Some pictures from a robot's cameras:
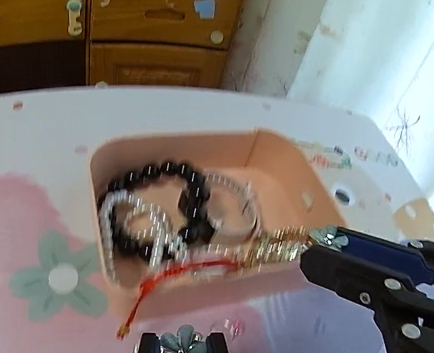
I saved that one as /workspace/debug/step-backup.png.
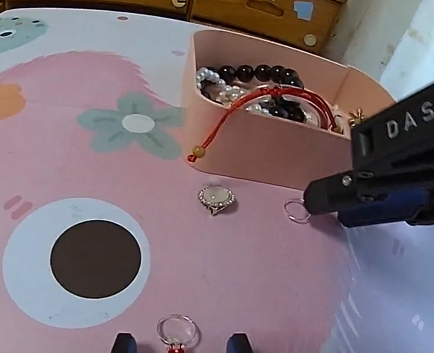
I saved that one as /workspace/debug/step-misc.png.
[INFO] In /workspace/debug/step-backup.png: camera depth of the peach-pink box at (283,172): 30.7 centimeters
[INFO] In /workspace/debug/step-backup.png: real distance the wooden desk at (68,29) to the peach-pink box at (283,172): 61.7 centimeters
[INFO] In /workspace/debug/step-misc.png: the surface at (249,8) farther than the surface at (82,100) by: 51.6 centimeters
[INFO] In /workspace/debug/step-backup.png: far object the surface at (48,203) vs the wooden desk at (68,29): the wooden desk at (68,29)
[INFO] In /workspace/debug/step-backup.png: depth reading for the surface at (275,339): 21.3 centimeters
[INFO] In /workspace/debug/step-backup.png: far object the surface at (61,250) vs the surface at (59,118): the surface at (59,118)
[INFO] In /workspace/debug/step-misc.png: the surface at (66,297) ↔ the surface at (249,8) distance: 78.2 centimeters
